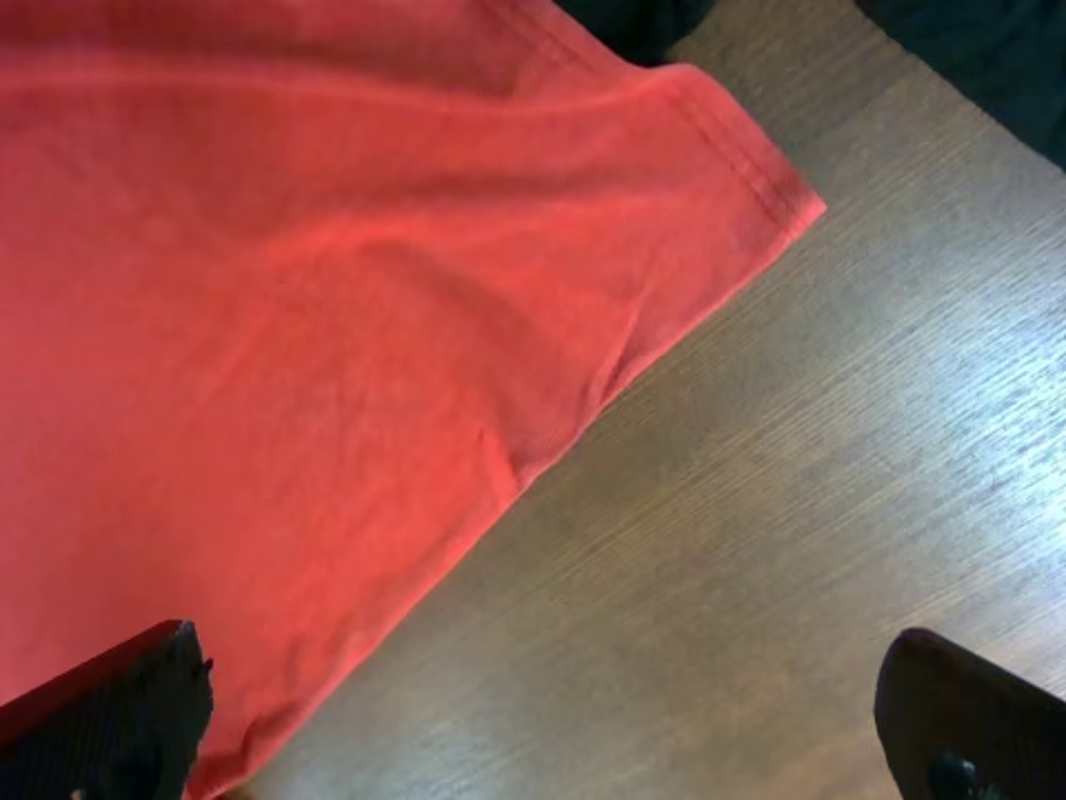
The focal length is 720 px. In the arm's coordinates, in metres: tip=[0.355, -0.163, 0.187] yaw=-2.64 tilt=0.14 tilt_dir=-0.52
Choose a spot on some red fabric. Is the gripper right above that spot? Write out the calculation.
Red fabric: pixel (278, 247)
Going straight down, the gripper lands at: (582, 336)
Gap right in the image ≈ -0.116 m
Gap up in the image ≈ 0.033 m
Image right, in the arm's axes = (cos(yaw), sin(yaw)) = (cos(-2.64), sin(-2.64)) = (-0.877, -0.481)
Image up, in the arm's axes = (-sin(yaw), cos(yaw)) = (0.481, -0.877)
Move = gap right × image right + gap up × image up = -0.116 × (-0.877, -0.481) + 0.033 × (0.481, -0.877) = (0.118, 0.027) m
Target = tip + move = (0.355, -0.163) + (0.118, 0.027) = (0.473, -0.136) m
Distance to move = √(0.118² + 0.027²) = 0.121 m
Lined up (within 0.02 m)? 0.121 ≥ 0.02, so no
